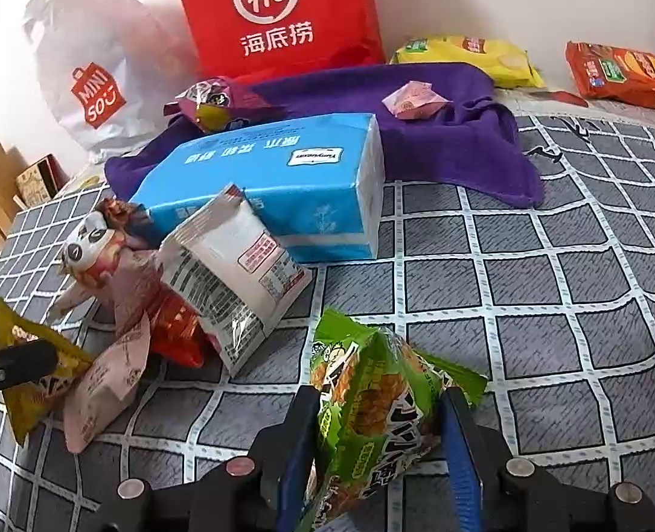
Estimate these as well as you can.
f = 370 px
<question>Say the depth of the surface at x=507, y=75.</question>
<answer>Around 353 mm.</answer>
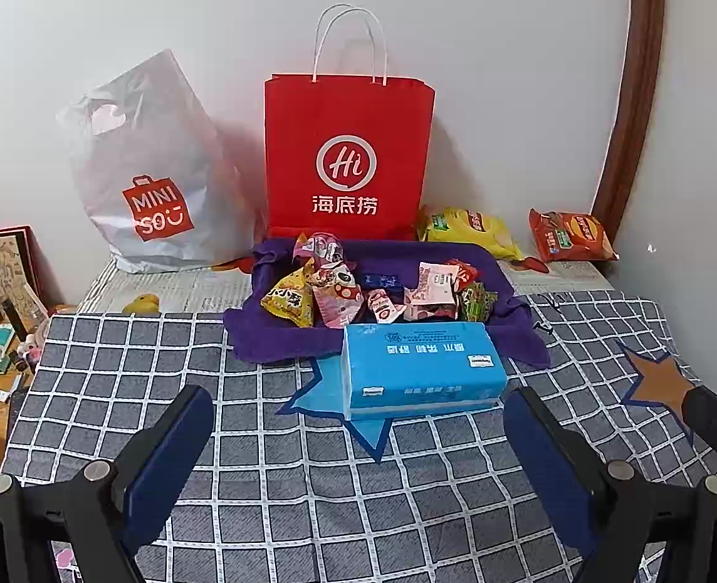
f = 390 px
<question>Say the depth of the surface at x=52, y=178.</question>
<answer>Around 558 mm.</answer>
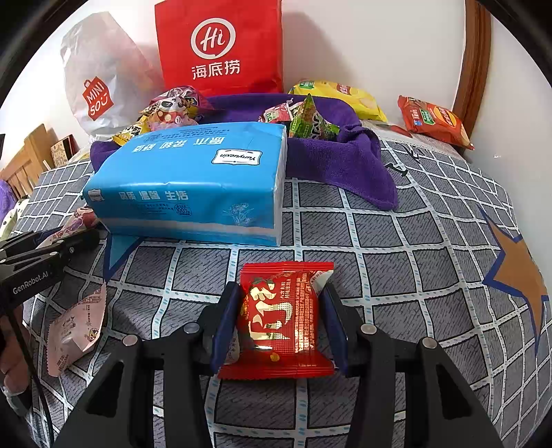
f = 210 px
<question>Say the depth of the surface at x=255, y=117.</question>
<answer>Around 295 mm.</answer>
